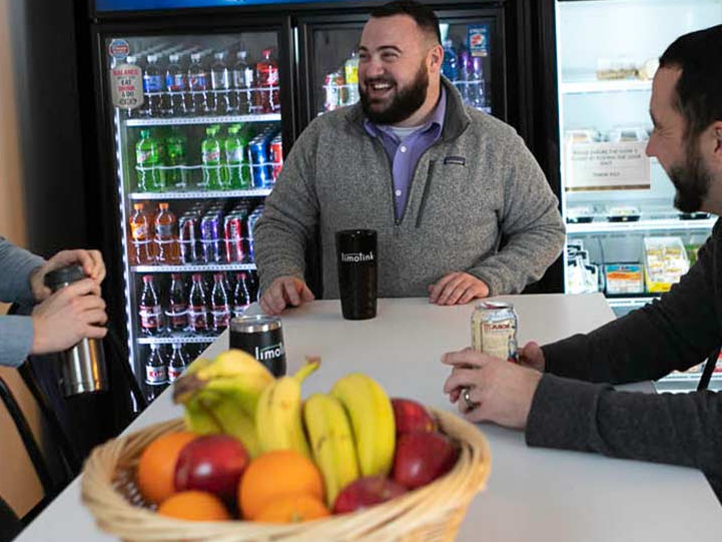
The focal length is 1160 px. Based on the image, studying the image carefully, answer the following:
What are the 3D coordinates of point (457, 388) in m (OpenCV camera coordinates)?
(0.14, 0.17, 1.73)

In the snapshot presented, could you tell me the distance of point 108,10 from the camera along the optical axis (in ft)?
13.9

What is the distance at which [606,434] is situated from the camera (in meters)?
1.61

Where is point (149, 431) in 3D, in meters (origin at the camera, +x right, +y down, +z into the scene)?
(-0.23, 0.18, 1.29)

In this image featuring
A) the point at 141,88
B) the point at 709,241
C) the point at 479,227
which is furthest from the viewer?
the point at 141,88

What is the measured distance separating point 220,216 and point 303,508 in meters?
3.54

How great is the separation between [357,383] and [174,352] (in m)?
3.53

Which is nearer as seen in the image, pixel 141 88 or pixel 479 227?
pixel 479 227

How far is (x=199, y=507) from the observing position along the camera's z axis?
1066 mm

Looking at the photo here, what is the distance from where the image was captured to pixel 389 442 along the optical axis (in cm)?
115

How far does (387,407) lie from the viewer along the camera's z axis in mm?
1158

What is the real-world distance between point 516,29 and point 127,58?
1.48 m

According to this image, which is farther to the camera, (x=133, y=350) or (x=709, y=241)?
(x=133, y=350)

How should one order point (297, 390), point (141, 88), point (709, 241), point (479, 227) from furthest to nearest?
point (141, 88) → point (479, 227) → point (709, 241) → point (297, 390)

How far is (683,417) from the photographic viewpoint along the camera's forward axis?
1.59 metres

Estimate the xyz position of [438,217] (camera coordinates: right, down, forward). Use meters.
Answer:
(0.21, -0.14, 3.14)

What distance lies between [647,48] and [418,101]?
1539 mm

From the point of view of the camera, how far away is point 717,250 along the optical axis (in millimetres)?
2055

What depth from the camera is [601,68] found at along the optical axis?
4345 mm

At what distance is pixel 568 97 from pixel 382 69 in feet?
5.00

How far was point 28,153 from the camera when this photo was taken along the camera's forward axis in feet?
14.9

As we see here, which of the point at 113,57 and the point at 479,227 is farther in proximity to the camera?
the point at 113,57

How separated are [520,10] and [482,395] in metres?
2.70
